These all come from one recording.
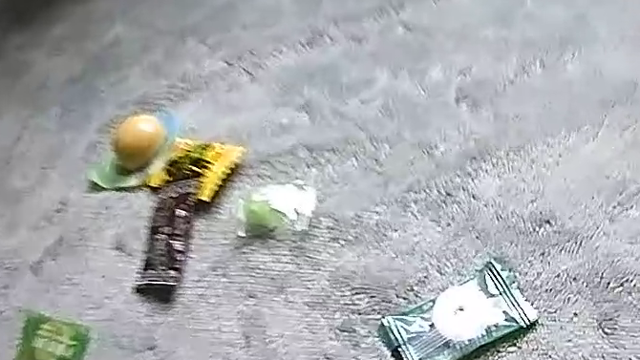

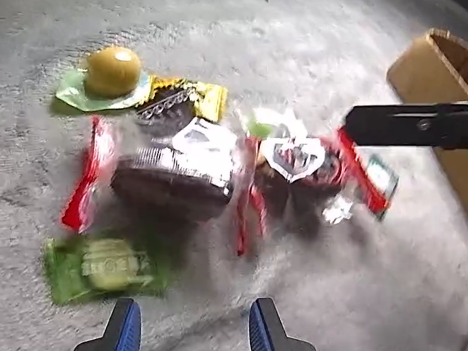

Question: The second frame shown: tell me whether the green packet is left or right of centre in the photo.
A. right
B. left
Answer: B.

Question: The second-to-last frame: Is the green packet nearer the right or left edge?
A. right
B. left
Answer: A.

